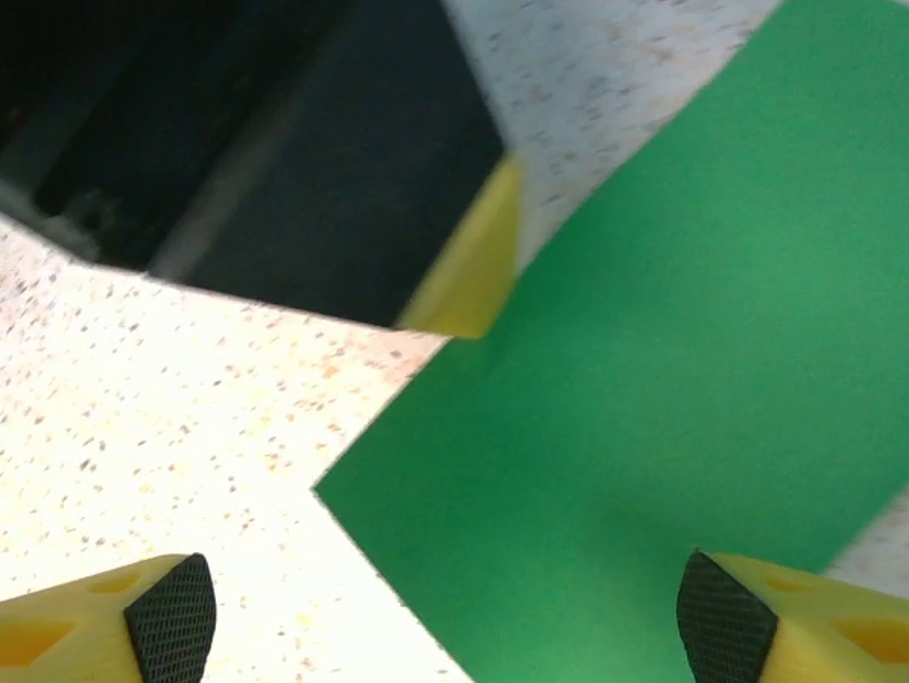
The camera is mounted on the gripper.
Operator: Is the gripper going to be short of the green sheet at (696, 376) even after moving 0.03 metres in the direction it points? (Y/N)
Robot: Y
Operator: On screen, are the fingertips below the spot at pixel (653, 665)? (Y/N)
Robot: N
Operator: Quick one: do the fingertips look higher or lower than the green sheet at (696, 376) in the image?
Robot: lower
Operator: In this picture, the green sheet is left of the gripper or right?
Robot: right
